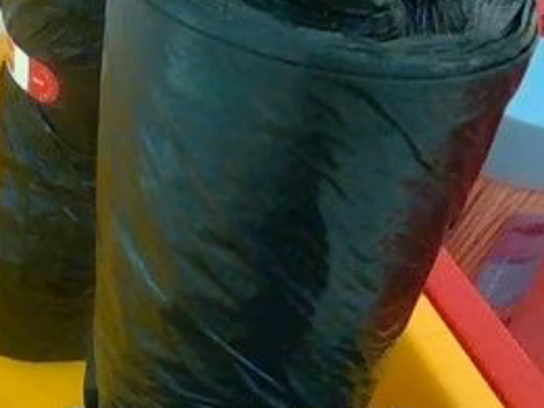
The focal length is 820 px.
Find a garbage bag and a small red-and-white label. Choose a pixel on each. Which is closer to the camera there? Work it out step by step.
Garbage bag: at (315, 48), depth ~ 7.2 cm
Small red-and-white label: at (34, 75), depth ~ 19.3 cm
Compare the depths: 7.2 < 19.3
Closer to the camera: garbage bag
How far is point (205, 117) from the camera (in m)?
0.080
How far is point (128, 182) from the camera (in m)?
0.093
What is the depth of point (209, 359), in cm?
10.0
